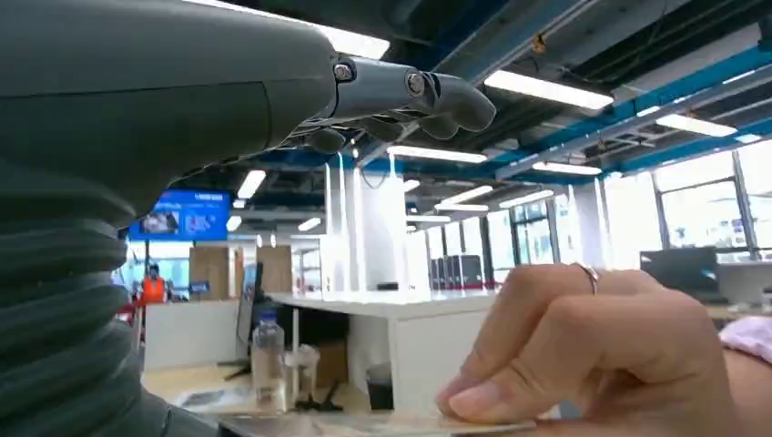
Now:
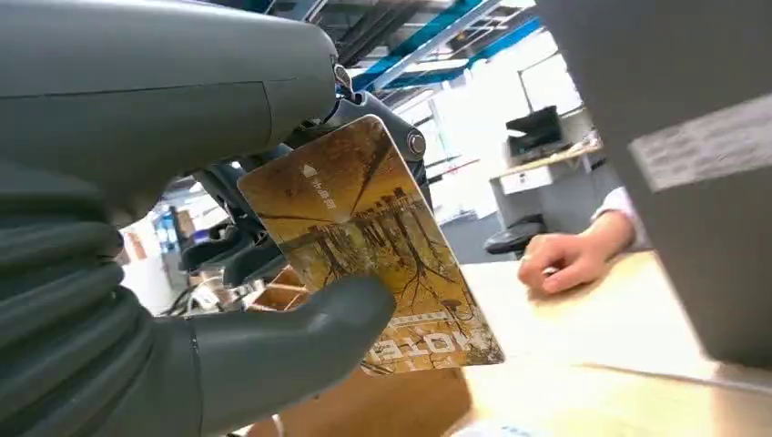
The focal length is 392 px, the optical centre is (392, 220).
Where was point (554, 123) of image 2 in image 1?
[712, 268]
